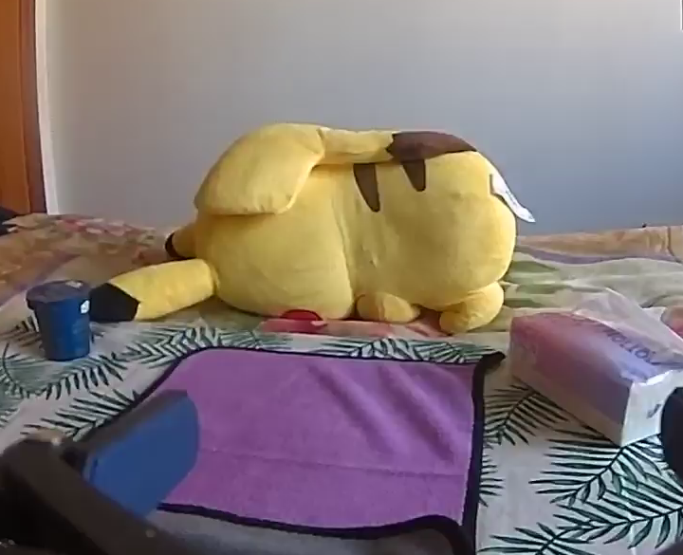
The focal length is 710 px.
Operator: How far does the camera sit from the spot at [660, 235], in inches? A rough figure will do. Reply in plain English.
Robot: From the viewpoint of this photo, the spot at [660, 235] is 38 inches away.
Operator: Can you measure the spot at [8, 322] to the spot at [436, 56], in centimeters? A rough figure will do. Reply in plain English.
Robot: The straight-line distance between the spot at [8, 322] and the spot at [436, 56] is 127 centimeters.
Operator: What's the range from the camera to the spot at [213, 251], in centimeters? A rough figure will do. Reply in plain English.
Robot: Along the camera's viewing axis, the spot at [213, 251] is 80 centimeters out.
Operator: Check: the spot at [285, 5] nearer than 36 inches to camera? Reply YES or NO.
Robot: NO
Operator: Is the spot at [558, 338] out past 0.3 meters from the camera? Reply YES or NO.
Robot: YES
